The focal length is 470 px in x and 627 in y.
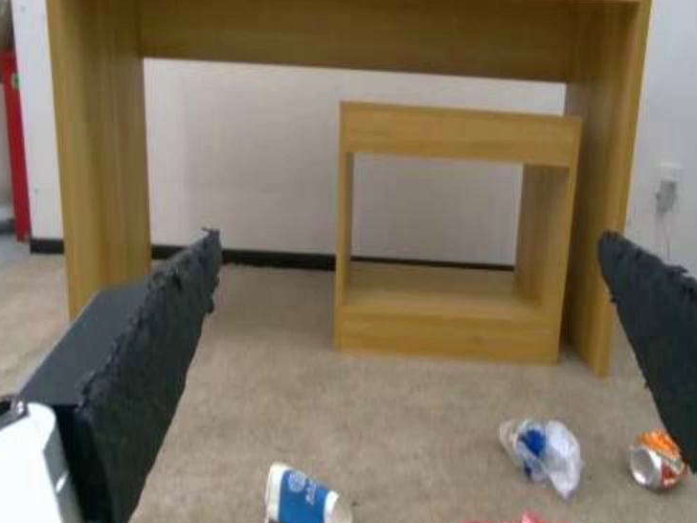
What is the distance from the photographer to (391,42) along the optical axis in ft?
4.46

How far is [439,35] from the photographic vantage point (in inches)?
53.00

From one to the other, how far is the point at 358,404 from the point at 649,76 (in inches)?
56.16

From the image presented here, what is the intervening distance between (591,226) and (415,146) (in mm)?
483

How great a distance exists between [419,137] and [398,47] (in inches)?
13.69

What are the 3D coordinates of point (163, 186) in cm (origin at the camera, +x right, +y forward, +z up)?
(-69.4, 178.3, 21.4)

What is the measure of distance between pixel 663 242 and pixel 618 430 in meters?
1.05

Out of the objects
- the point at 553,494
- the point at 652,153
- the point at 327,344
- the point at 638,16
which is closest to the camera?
the point at 553,494

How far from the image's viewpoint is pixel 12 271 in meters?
1.65

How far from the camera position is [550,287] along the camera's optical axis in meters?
1.16

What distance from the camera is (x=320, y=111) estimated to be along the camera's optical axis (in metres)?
1.72

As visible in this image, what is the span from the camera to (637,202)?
168.7cm

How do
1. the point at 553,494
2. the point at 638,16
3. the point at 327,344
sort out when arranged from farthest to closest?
the point at 327,344
the point at 638,16
the point at 553,494

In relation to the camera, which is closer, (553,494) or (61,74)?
(553,494)

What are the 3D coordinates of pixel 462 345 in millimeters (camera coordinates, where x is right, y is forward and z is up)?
(295, 1183, -161)

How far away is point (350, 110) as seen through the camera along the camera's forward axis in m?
1.13

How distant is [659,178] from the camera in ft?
5.46

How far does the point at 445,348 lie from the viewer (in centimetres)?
118.8

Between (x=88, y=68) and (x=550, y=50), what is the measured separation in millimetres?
1254

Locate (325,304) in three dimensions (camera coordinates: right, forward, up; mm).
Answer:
(-72, 1480, -100)

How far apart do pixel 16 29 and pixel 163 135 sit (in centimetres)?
56.6

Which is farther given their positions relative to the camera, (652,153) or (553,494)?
(652,153)

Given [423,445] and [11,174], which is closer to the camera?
[423,445]
